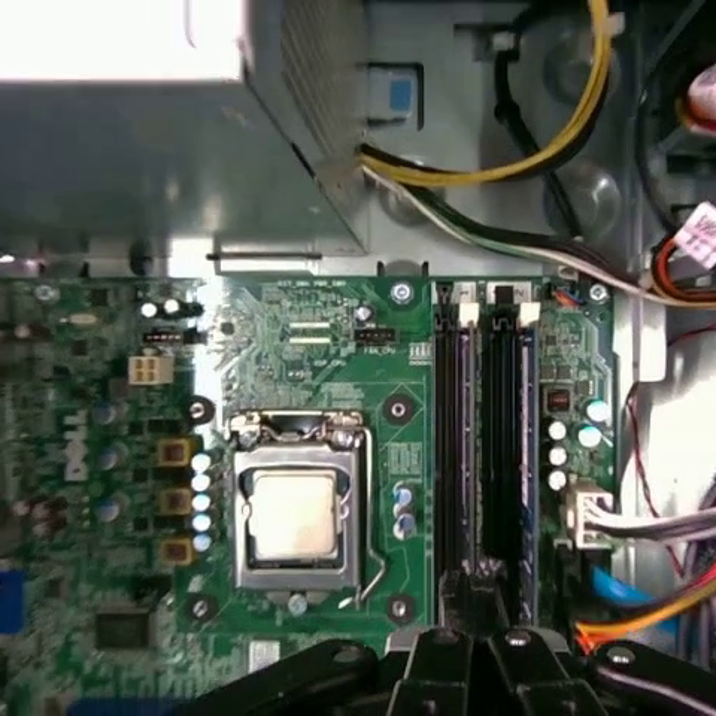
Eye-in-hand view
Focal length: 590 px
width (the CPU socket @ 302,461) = 4.7 cm
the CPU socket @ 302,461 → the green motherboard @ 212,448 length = 3.5 cm
